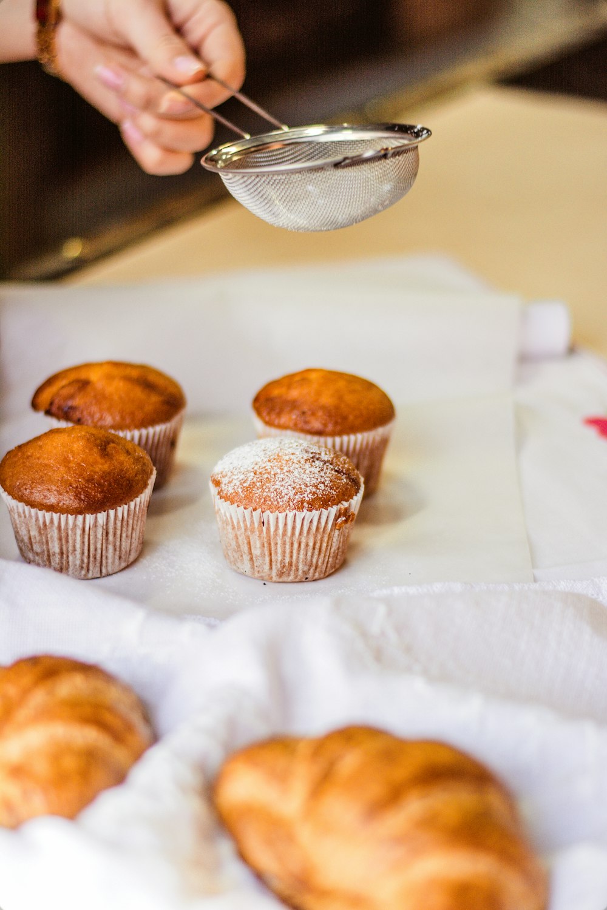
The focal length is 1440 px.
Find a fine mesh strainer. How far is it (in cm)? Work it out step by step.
Pixel: (315, 168)
Opposite edges: (201, 163), (416, 174)
Size in pixels = √((416 − 201)² + (174 − 163)²) = 215 px
Actual size ≈ 9.4 cm
Depth = focal length × actual size ÷ size in pixels = 1440 × 9.4 ÷ 215 = 63.0 cm
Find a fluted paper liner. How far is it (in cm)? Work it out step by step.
Pixel: (285, 540)
Opposite edges: (220, 538), (348, 538)
Size in pixels = 348 − 220 = 128 px
Actual size ≈ 5.4 cm
Depth = focal length × actual size ÷ size in pixels = 1440 × 5.4 ÷ 128 = 60.8 cm
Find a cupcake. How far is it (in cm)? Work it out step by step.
Pixel: (119, 406)
Opposite edges: (47, 380), (179, 426)
Size in pixels = √((179 − 47)² + (426 − 380)²) = 140 px
Actual size ≈ 6.5 cm
Depth = focal length × actual size ÷ size in pixels = 1440 × 6.5 ÷ 140 = 66.9 cm
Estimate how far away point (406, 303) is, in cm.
78.2
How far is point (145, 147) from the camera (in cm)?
71.2
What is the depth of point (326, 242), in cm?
95.7
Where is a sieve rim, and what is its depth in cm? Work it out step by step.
Pixel: (313, 132)
Opposite edges: (200, 161), (430, 132)
Size in pixels = √((430 − 200)² + (161 − 132)²) = 232 px
Actual size ≈ 10.1 cm
Depth = focal length × actual size ÷ size in pixels = 1440 × 10.1 ÷ 232 = 62.7 cm
